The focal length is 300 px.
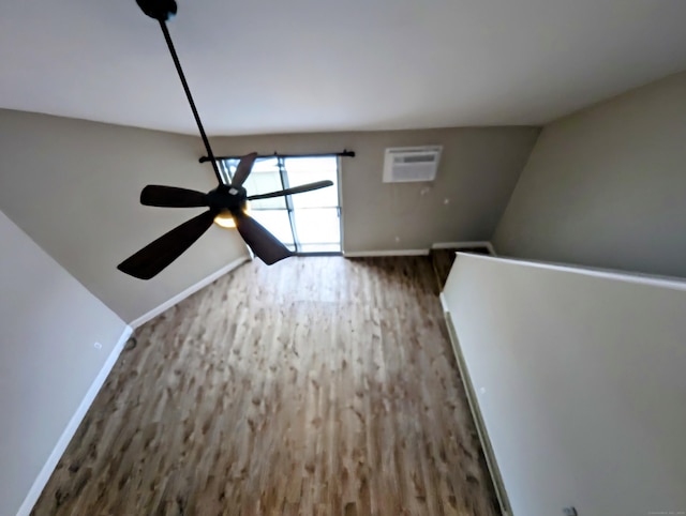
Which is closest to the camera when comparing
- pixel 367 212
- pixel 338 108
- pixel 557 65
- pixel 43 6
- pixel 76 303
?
pixel 43 6

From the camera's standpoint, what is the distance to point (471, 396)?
7.98 feet

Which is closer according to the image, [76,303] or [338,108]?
[338,108]

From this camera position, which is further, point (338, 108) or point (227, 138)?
point (227, 138)

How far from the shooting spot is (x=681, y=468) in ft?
2.92

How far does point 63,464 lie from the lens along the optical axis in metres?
2.31

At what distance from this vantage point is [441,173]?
306 cm

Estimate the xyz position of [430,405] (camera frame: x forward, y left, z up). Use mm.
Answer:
(2471, -730, -1231)

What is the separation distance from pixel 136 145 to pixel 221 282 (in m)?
1.71

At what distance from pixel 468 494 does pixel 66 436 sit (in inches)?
123

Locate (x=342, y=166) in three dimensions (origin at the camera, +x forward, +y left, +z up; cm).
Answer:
(300, 1, 93)

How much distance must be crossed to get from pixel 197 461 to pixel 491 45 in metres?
3.23

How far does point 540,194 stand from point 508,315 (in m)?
1.51

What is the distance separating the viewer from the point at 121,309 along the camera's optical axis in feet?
9.62

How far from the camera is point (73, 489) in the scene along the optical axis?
86.3 inches

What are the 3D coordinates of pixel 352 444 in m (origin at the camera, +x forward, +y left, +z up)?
(2.30, -0.07, -1.46)

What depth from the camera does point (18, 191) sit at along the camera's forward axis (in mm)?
1965

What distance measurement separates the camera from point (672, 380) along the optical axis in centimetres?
91

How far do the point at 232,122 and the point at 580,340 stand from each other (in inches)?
101

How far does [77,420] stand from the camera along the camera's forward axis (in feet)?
8.17

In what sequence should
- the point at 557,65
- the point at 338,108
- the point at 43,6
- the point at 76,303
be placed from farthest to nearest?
the point at 76,303
the point at 338,108
the point at 557,65
the point at 43,6

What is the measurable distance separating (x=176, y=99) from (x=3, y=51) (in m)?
0.71
